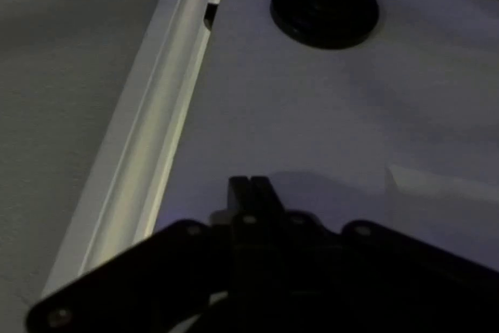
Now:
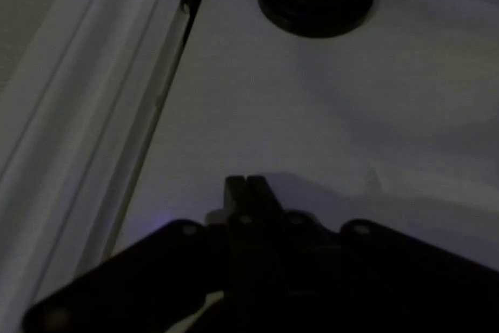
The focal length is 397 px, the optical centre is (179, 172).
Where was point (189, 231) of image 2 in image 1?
on the gripper
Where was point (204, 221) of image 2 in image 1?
moved
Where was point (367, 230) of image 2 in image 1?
on the gripper
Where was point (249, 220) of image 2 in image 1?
on the gripper
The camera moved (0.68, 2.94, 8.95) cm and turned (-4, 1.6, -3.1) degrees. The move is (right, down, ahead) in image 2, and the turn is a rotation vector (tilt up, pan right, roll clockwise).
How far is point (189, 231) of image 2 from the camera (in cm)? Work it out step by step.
Match in image 1: it moves with the camera, so can't triangulate
Estimated depth ≈ 11.9 cm
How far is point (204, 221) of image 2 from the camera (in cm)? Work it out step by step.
Match in image 1: it moved, so can't triangulate
Estimated depth ≈ 17.3 cm
